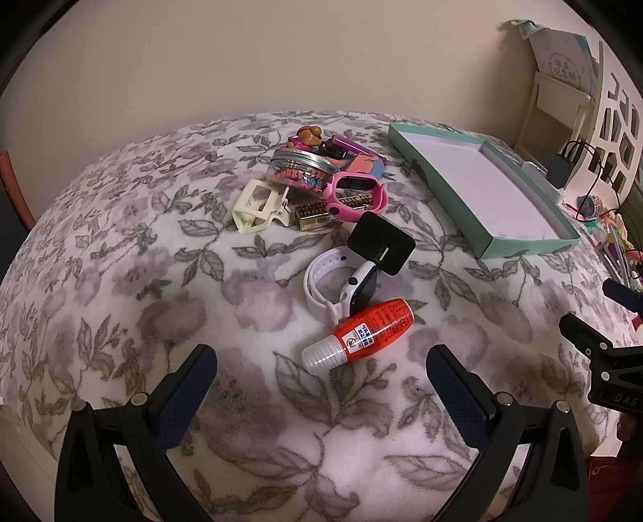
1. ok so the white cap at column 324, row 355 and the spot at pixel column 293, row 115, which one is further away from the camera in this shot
The spot at pixel column 293, row 115
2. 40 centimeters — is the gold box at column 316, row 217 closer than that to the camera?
Yes
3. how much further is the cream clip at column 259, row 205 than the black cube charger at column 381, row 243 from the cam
5.4 centimeters
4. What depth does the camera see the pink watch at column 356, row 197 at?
23.4 centimeters
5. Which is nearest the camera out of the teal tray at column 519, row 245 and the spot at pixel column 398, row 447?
The spot at pixel column 398, row 447
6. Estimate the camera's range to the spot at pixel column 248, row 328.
16.5 centimeters
